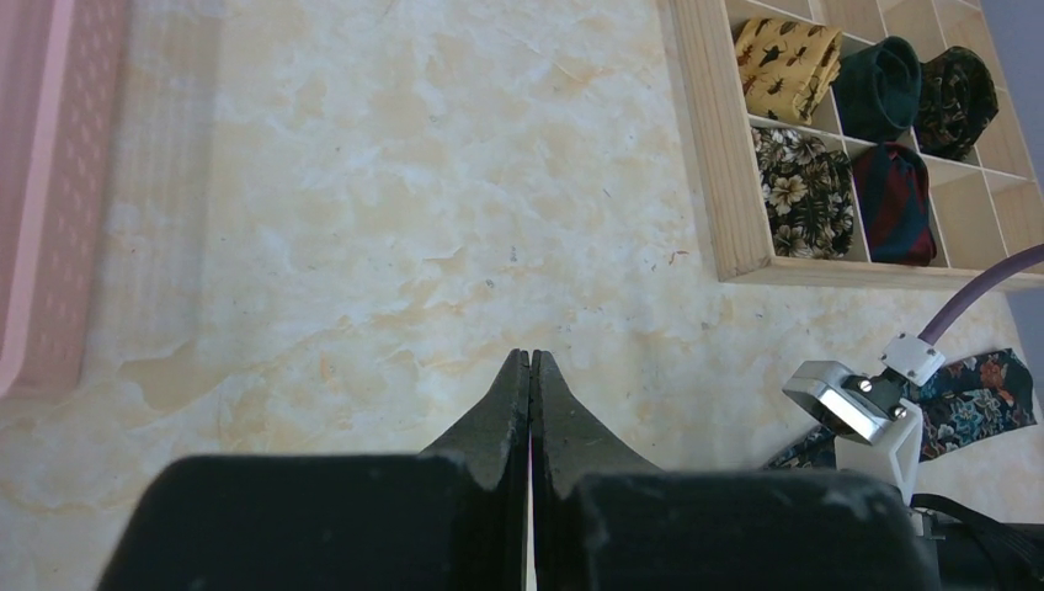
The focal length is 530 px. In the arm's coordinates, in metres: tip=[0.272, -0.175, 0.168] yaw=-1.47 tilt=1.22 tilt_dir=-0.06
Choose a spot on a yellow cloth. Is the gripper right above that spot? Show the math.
Yellow cloth: at (788, 52)
Spot straight below the gripper: (411, 415)
Gap right in the picture ≈ 0.252 m
Gap up in the picture ≈ 0.278 m
Picture right, in the arm's axes = (cos(yaw), sin(yaw)) = (cos(-1.47), sin(-1.47)) = (0.101, -0.995)
Picture up, in the arm's axes = (-sin(yaw), cos(yaw)) = (0.995, 0.101)
Move = gap right × picture right + gap up × picture up = 0.252 × (0.101, -0.995) + 0.278 × (0.995, 0.101) = (0.302, -0.223) m
New position = tip + move = (0.272, -0.175) + (0.302, -0.223) = (0.574, -0.398) m
Length of the move = √(0.302² + (-0.223)²) = 0.375 m
Lined up (within 0.02 m)? 0.375 ≥ 0.02, so no
